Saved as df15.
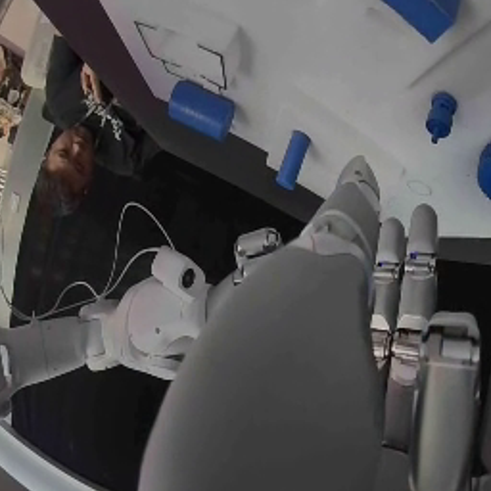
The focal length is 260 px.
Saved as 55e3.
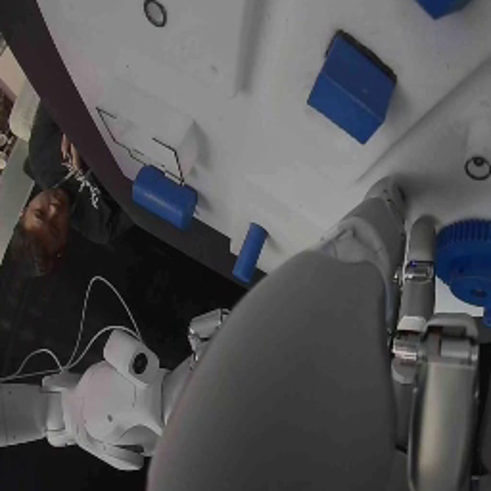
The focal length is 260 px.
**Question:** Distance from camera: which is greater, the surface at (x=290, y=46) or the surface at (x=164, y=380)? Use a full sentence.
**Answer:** Comparing the surface at (x=290, y=46) with the surface at (x=164, y=380), the object at greater depth is the surface at (x=164, y=380).

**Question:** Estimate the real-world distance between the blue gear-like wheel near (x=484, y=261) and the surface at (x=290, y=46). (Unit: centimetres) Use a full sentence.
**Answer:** The segment joining the blue gear-like wheel near (x=484, y=261) and the surface at (x=290, y=46) has a length of 11.7 cm.

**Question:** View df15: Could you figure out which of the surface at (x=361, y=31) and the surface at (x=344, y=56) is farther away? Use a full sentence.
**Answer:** Of the surface at (x=361, y=31) and the surface at (x=344, y=56), the more distant from the viewpoint is the surface at (x=344, y=56).

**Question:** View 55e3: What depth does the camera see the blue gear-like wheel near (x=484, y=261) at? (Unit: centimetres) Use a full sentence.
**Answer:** From where the picture was taken, the blue gear-like wheel near (x=484, y=261) is about 8.8 cm away.

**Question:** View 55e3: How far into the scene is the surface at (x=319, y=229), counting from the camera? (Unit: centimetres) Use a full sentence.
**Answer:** In camera coordinates, the surface at (x=319, y=229) has a depth of 18.5 cm.

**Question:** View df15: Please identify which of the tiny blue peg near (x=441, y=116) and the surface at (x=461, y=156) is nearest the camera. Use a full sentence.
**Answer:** Weighing the tiny blue peg near (x=441, y=116) against the surface at (x=461, y=156) for camera distance, the nearer is the tiny blue peg near (x=441, y=116).

